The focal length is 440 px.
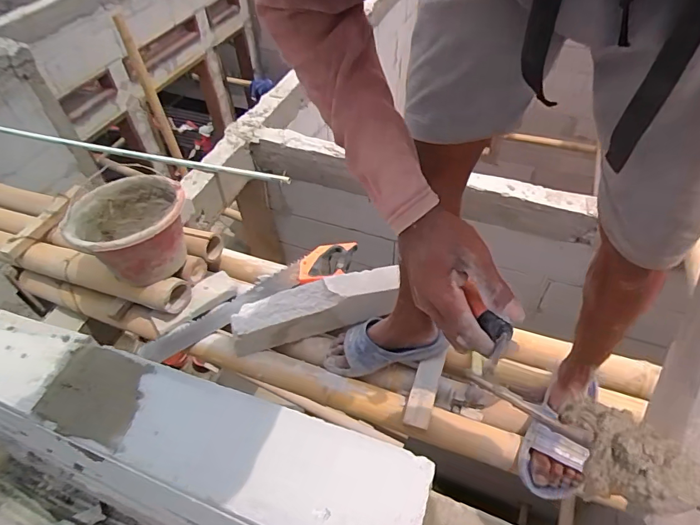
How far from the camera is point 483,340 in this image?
0.364 m

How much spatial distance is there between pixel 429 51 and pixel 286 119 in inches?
56.89

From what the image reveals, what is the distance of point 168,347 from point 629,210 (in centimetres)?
87.8

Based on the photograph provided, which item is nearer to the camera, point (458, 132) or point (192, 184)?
point (458, 132)

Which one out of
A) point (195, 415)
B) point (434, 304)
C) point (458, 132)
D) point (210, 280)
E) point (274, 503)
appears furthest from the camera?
point (210, 280)

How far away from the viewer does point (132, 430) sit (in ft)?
1.069

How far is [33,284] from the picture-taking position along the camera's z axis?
121.7cm

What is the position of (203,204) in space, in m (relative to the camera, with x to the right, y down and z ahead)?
(-0.476, -0.187, 1.442)

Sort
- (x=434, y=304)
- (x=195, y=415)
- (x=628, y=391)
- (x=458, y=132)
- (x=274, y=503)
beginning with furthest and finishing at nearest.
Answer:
(x=628, y=391), (x=458, y=132), (x=434, y=304), (x=195, y=415), (x=274, y=503)

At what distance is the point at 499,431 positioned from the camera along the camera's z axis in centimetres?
82.0

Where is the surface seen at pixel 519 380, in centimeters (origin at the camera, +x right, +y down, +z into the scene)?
(32.7, 22.6, 85.5)

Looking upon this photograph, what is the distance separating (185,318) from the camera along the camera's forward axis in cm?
100.7

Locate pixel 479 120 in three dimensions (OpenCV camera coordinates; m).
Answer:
(0.145, -0.159, 0.497)

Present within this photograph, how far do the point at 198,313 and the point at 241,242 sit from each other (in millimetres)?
1019

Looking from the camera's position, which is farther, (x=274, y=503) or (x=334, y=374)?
(x=334, y=374)

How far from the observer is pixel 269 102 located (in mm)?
1739

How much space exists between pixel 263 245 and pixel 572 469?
1595 mm

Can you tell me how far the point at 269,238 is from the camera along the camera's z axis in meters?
2.087

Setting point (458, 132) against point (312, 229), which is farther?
point (312, 229)

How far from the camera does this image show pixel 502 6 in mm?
451

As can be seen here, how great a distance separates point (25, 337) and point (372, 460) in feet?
1.069

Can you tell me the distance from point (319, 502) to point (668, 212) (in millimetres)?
450

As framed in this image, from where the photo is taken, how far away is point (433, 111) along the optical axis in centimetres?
51.0
